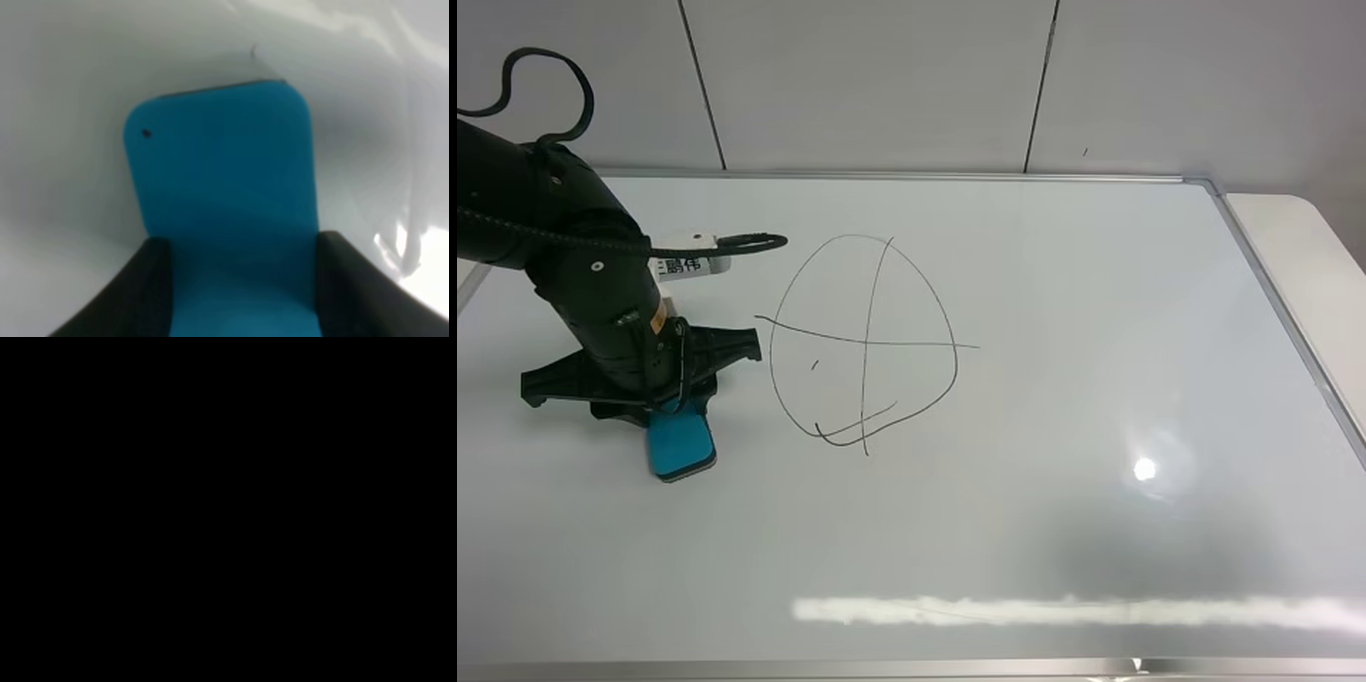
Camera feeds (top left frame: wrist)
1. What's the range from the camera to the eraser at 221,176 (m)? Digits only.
0.109
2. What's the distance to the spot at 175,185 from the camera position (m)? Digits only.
0.109
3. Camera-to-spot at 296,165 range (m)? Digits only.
0.107
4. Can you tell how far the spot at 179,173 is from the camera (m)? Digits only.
0.109
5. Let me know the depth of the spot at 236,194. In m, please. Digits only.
0.109
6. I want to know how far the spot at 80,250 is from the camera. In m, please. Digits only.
0.119
